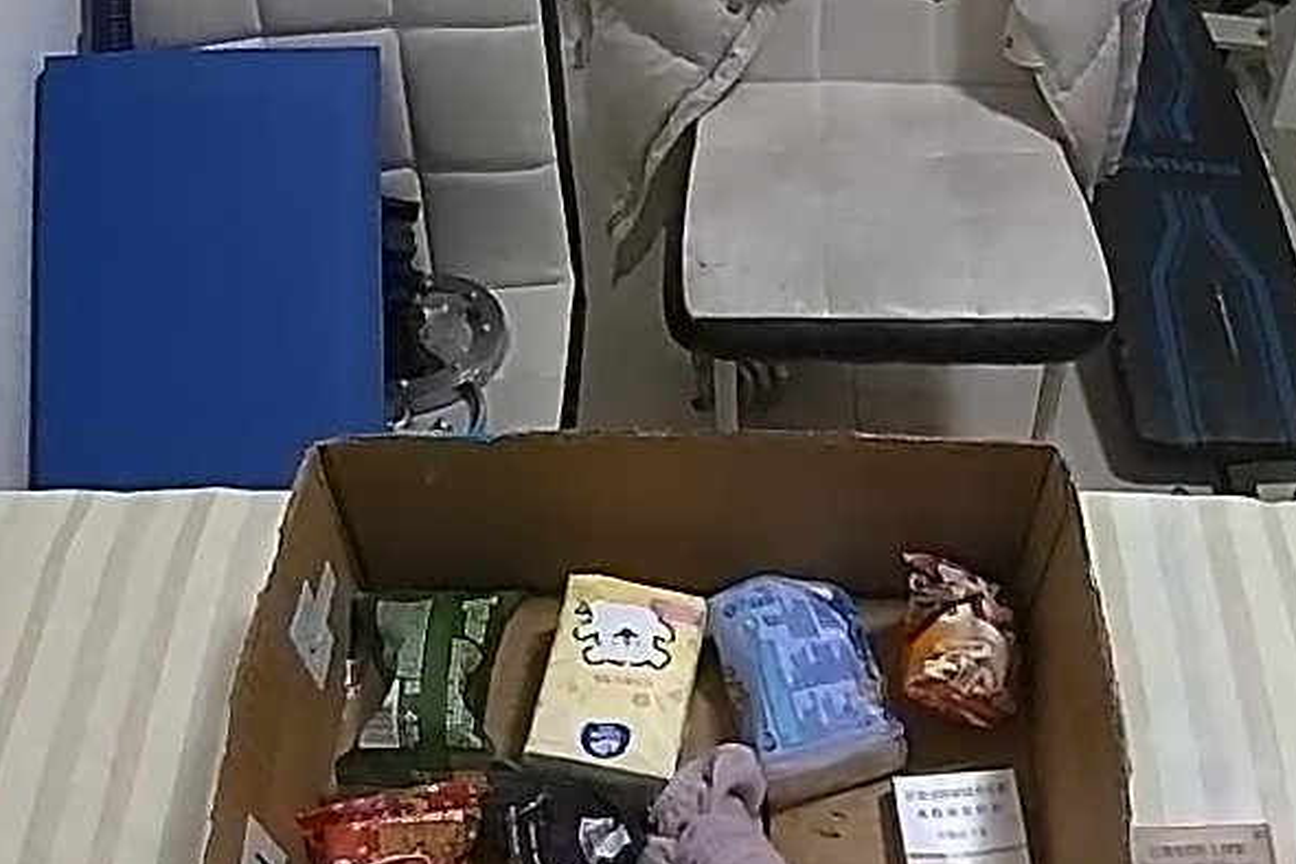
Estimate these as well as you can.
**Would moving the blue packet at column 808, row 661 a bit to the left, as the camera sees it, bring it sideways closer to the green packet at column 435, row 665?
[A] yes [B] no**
A

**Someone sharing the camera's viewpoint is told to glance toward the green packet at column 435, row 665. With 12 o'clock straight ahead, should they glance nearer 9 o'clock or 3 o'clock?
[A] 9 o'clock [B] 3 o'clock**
A

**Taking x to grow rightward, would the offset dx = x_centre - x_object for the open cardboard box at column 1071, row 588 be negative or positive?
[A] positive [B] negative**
B

